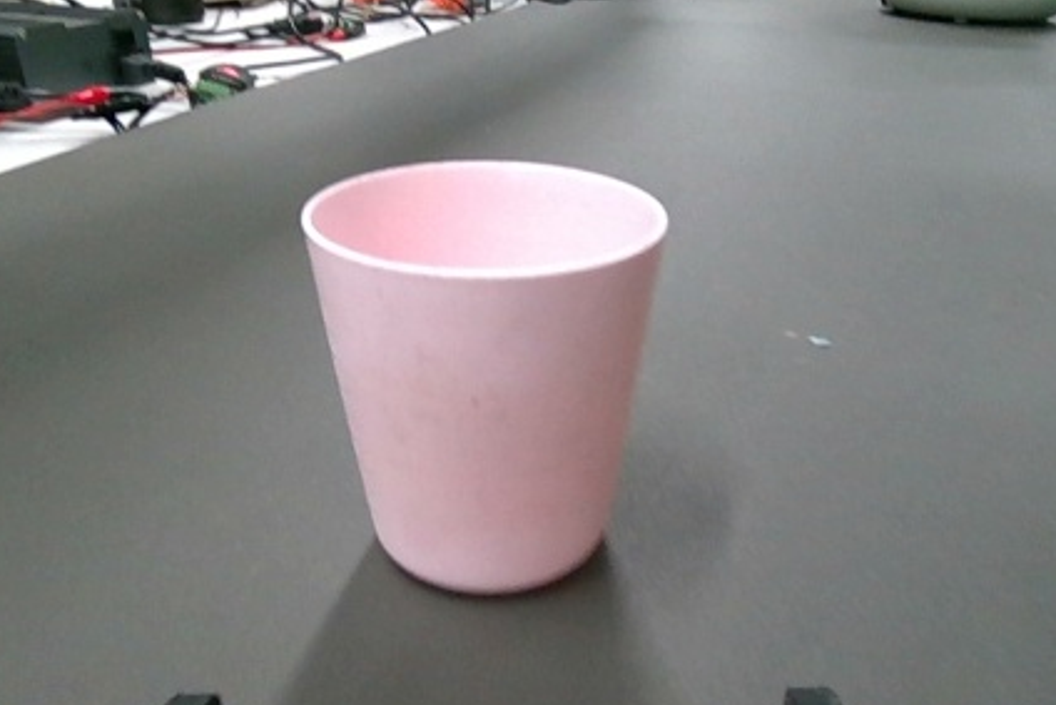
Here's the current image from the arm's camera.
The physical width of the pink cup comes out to 6.3 cm.
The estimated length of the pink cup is 10.2 cm.
